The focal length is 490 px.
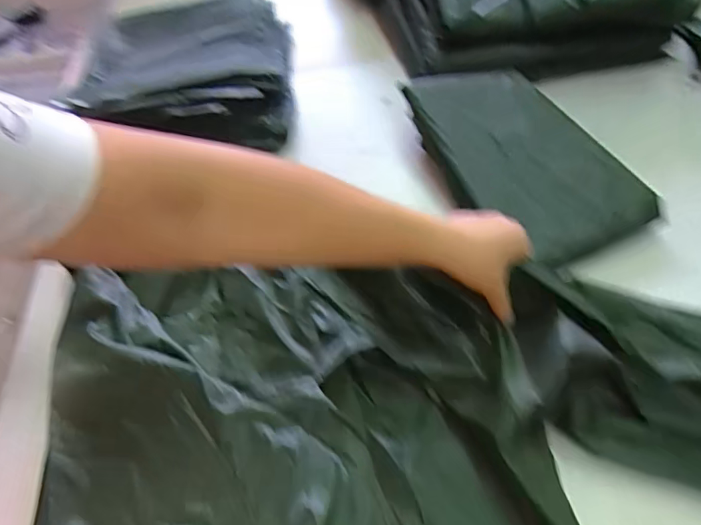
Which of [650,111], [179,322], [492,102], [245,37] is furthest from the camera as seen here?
[245,37]

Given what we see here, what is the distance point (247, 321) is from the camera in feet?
1.639

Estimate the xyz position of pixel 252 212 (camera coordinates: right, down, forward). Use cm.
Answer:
(-6.2, -3.1, 31.0)

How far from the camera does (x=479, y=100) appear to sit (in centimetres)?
62.3

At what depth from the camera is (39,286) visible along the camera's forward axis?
1.663ft

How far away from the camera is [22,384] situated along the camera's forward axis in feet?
1.537

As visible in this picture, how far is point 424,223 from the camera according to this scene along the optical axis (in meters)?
0.354

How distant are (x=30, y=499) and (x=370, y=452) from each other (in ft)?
0.992

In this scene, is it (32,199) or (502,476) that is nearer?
(32,199)

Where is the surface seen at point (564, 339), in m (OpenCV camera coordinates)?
(0.179, 0.065, 0.409)

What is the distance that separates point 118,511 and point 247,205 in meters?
0.275

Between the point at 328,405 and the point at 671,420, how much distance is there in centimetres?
28.8

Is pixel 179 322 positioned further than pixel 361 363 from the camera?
Yes

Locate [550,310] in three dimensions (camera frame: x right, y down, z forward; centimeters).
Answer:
(17.8, 4.3, 43.5)

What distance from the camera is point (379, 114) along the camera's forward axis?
73.5cm

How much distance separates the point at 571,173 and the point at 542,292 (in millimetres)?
209

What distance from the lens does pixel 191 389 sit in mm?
430

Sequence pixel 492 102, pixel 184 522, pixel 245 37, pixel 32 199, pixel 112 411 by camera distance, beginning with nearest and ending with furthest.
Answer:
pixel 32 199 → pixel 184 522 → pixel 112 411 → pixel 492 102 → pixel 245 37

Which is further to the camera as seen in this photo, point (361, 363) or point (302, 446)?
point (361, 363)

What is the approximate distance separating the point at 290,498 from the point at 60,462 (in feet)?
0.655

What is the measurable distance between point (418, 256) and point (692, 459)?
28.4cm

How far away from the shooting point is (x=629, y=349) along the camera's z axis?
42.3 centimetres

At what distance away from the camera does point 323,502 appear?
0.371 meters
